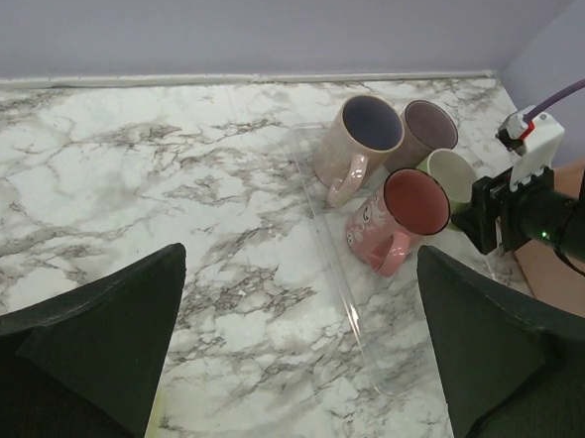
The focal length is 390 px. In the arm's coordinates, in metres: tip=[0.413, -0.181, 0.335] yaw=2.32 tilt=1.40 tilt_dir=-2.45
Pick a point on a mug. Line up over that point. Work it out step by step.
Mug: pixel (365, 133)
Going straight down, the gripper lands at: (212, 362)
Gap right in the picture ≈ 0.149 m
Gap up in the picture ≈ 0.273 m
Picture right, in the arm's axes = (cos(yaw), sin(yaw)) = (cos(2.32), sin(2.32)) = (-0.681, 0.732)
Picture up, in the arm's axes = (-sin(yaw), cos(yaw)) = (-0.732, -0.681)
Move = gap right · picture right + gap up · picture up = 0.149 · (-0.681, 0.732) + 0.273 · (-0.732, -0.681) = (-0.301, -0.077) m
New position = tip + move = (0.413, -0.181) + (-0.301, -0.077) = (0.112, -0.258) m
Length of the move = √((-0.301)² + (-0.077)²) = 0.311 m
Lined up before the move (within 0.02 m)? 0.311 ≥ 0.02, so no
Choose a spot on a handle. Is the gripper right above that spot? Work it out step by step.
Handle: pixel (342, 189)
Going straight down, the gripper lands at: (212, 362)
Gap right in the picture ≈ 0.120 m
Gap up in the picture ≈ 0.191 m
Picture right, in the arm's axes = (cos(yaw), sin(yaw)) = (cos(2.32), sin(2.32)) = (-0.681, 0.732)
Picture up, in the arm's axes = (-sin(yaw), cos(yaw)) = (-0.732, -0.681)
Move = gap right · picture right + gap up · picture up = 0.120 · (-0.681, 0.732) + 0.191 · (-0.732, -0.681) = (-0.222, -0.042) m
New position = tip + move = (0.413, -0.181) + (-0.222, -0.042) = (0.191, -0.223) m
Length of the move = √((-0.222)² + (-0.042)²) = 0.226 m
Lined up (within 0.02 m)? 0.226 ≥ 0.02, so no
